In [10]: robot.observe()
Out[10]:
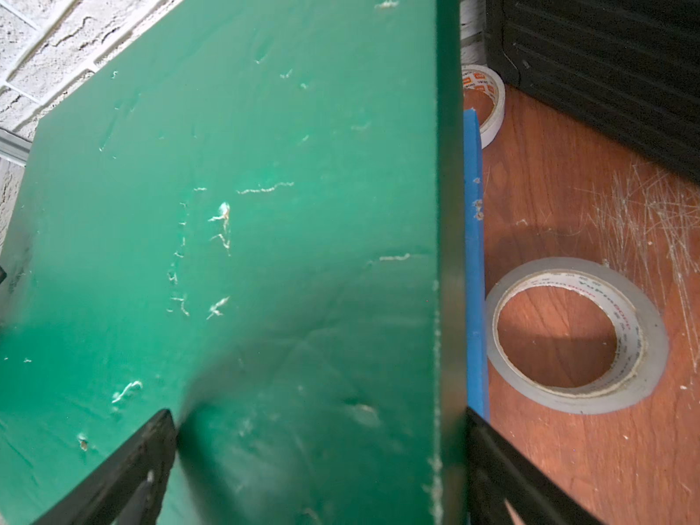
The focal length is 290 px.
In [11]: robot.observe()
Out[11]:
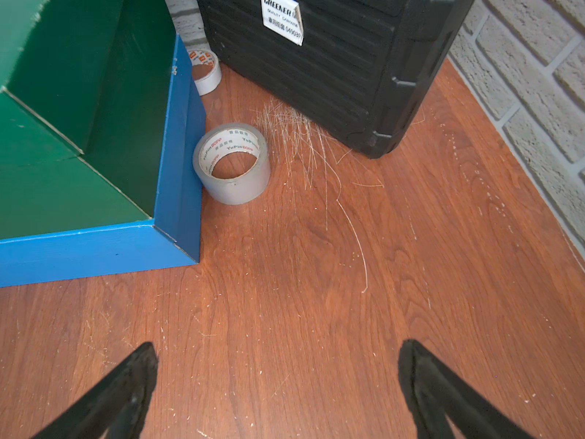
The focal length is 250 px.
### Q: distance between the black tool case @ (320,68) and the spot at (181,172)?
19.7 cm.

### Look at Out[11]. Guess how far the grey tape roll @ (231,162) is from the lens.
36.2 cm.

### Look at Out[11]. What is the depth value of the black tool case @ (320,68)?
29.1 cm.

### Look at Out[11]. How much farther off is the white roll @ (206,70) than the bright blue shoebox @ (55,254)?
19.2 cm.

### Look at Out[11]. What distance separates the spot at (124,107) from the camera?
17.0 cm.

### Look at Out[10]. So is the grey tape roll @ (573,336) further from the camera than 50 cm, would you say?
No.

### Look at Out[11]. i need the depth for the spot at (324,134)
37.9 cm.

